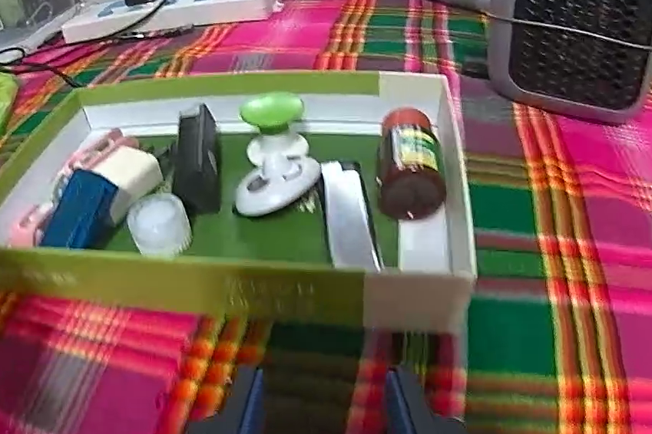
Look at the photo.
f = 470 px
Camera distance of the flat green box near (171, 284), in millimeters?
Estimated at 173 millimeters.

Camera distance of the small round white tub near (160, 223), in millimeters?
Estimated at 199 millimeters.

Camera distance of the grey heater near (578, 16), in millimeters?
Estimated at 223 millimeters.

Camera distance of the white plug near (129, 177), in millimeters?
Estimated at 223 millimeters.

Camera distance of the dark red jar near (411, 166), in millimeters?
Estimated at 193 millimeters.

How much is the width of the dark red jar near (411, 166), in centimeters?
Something like 2.7 centimeters.

